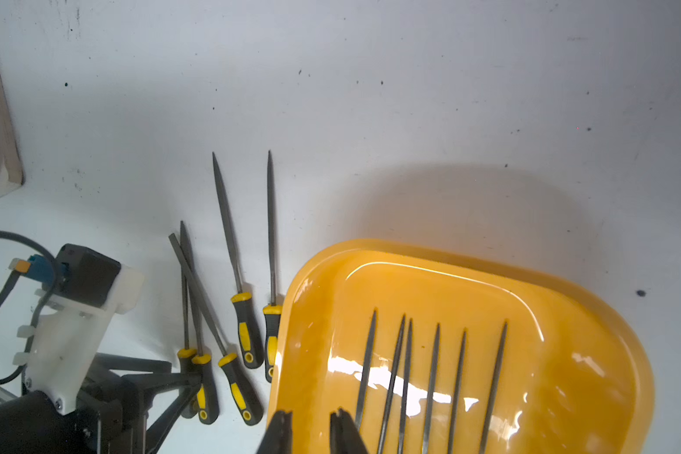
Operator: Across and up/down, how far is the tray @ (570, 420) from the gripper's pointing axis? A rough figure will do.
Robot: 0.15 meters right, 0.06 meters down
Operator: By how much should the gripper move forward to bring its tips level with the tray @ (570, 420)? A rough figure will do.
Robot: 0.05 meters
